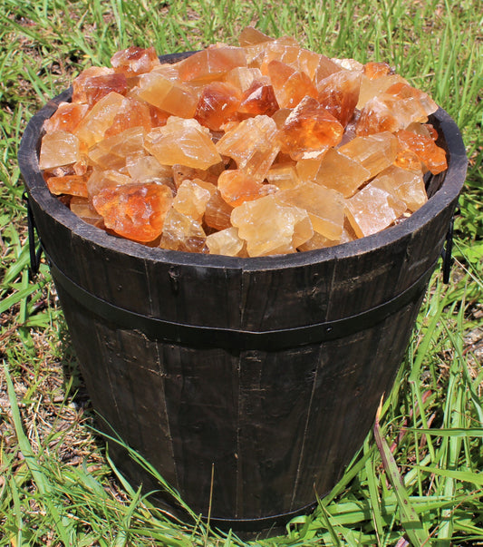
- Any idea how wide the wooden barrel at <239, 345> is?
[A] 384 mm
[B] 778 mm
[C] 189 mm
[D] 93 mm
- A
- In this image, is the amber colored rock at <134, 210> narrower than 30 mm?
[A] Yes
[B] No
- B
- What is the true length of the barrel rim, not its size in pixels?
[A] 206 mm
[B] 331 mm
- B
